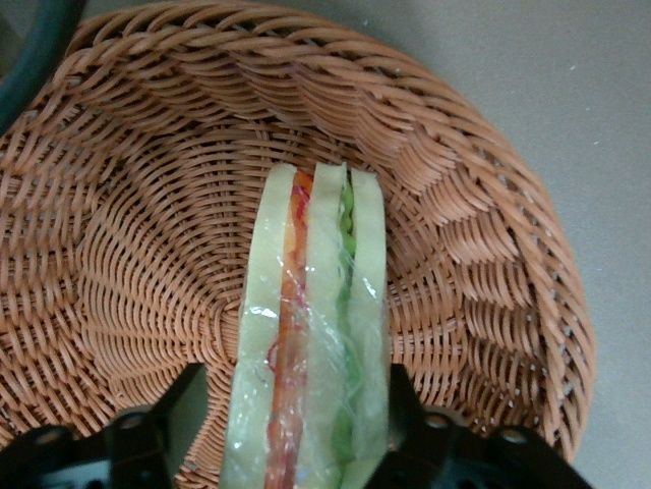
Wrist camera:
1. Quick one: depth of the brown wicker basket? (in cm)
20.1 centimeters
